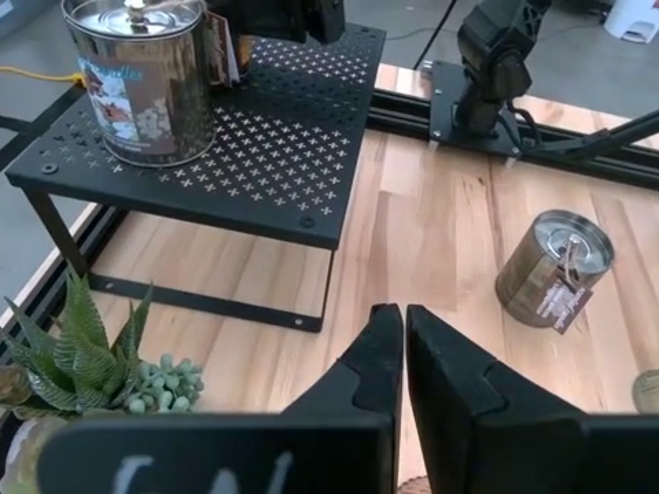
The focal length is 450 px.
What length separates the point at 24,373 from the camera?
252 mm

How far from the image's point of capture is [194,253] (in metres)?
0.45

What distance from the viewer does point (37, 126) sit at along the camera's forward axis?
1.86m

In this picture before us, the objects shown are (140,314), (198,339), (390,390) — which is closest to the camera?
(390,390)

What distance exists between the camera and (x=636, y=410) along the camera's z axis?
37.6 cm

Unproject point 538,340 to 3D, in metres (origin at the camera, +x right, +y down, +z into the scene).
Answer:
(0.203, 0.091, 0.414)

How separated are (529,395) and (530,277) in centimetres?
35.9

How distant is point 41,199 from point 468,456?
359 mm

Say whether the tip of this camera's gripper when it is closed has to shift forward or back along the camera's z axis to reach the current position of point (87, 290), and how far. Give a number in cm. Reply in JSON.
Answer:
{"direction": "forward", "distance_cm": 15.6}

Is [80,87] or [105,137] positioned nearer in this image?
[105,137]

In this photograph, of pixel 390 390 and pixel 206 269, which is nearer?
pixel 390 390

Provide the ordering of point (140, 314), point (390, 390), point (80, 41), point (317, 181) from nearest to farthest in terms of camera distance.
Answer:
point (390, 390)
point (80, 41)
point (140, 314)
point (317, 181)

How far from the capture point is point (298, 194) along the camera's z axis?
313 mm

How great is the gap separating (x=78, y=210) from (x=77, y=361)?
241 mm

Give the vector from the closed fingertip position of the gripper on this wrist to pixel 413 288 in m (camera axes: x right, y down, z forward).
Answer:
(0.066, 0.022, 0.333)

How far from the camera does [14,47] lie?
2.24m

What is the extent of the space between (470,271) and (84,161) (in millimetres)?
359

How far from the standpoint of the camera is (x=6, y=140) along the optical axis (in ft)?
5.85

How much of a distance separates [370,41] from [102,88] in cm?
29.7

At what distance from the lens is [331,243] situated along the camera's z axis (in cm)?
29.3

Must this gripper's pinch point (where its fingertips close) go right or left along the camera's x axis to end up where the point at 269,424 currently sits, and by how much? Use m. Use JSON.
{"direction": "left", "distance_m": 0.024}

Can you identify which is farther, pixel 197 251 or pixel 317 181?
pixel 197 251

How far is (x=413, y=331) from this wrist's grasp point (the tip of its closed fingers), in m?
0.02

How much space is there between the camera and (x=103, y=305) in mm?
400

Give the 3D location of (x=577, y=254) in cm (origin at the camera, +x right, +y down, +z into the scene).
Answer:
(21.2, 0.6, 36.4)

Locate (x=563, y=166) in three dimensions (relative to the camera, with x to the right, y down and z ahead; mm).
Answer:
(327, -112, 595)

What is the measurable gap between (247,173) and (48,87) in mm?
2192
